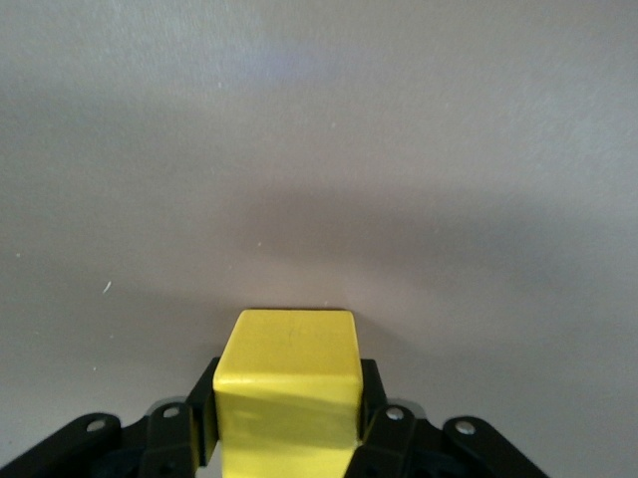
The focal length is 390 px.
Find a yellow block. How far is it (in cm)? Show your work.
Position in the image: (286, 382)
Endpoints: (215, 393), (361, 393)
Size in the image = 361 - 215 = 146 px
Real size: about 4.9 cm
Distance from the camera = focal length * real size / size in the image = 390 * 4.9 / 146 = 13.1 cm
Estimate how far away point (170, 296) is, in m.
0.172
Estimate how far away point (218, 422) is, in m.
0.133
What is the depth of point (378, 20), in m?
0.140
